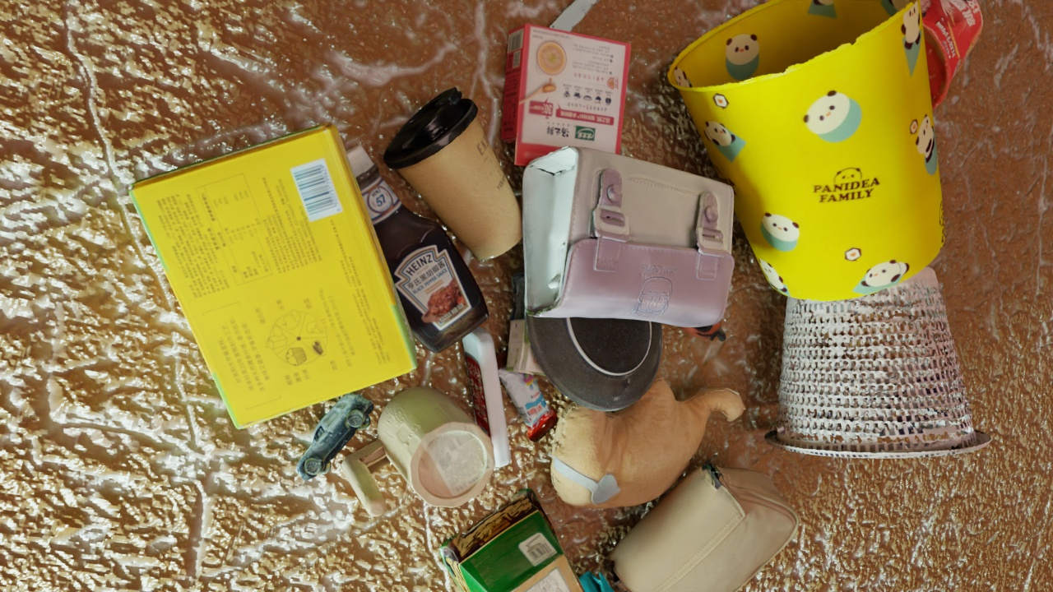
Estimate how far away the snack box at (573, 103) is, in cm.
72.0
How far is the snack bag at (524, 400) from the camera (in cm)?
76.2
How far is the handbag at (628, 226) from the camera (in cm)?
69.3
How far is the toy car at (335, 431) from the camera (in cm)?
68.4
